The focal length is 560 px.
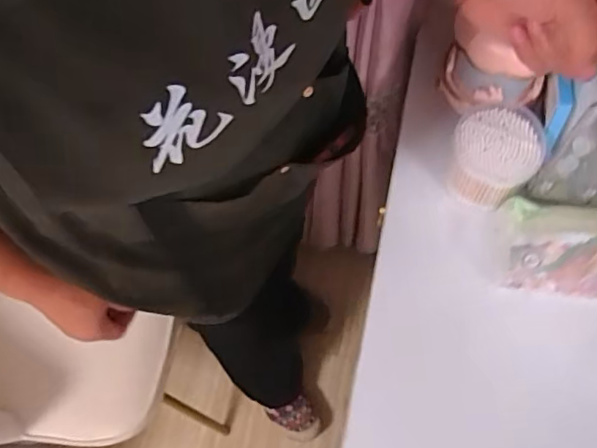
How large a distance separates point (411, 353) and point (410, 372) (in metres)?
0.031

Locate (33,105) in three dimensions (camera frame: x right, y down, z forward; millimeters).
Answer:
(-101, -45, 221)

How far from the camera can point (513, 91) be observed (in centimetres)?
57.9

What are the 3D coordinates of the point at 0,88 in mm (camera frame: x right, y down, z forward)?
(-108, -49, 211)

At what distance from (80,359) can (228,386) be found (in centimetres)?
42.5

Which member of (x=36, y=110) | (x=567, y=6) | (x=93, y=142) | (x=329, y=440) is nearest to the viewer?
(x=36, y=110)

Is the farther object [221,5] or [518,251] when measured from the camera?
[518,251]

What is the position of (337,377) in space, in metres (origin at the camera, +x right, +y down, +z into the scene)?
(0.089, 0.346, 1.271)

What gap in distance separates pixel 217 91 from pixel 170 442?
1156 mm

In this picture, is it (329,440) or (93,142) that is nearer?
(93,142)

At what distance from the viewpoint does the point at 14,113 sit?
0.220 metres

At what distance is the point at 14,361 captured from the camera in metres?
0.921

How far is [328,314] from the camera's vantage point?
132.8 cm

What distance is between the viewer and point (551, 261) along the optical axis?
0.532 m

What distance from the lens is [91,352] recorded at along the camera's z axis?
3.067 ft

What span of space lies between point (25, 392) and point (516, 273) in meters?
0.758

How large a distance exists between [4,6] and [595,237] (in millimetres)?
515

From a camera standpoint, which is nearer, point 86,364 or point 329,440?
point 86,364

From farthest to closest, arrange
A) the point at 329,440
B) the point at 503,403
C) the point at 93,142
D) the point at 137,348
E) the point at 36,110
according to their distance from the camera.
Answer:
the point at 329,440
the point at 137,348
the point at 503,403
the point at 93,142
the point at 36,110

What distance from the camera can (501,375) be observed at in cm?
85.3

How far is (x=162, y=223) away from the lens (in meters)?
0.449

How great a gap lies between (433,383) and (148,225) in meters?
0.639

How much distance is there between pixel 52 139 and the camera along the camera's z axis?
236 mm
